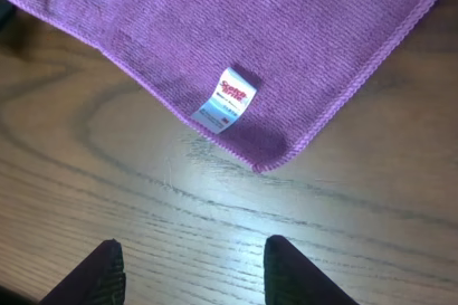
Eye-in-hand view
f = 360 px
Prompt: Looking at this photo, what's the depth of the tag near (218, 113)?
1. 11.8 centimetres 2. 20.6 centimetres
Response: 2.

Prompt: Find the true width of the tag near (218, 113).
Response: 1.9 centimetres

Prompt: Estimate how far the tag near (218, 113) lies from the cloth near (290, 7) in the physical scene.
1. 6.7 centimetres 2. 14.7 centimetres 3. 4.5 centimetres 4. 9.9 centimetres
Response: 1.

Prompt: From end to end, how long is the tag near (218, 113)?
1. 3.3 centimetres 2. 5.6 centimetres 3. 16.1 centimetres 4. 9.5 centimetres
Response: 1.

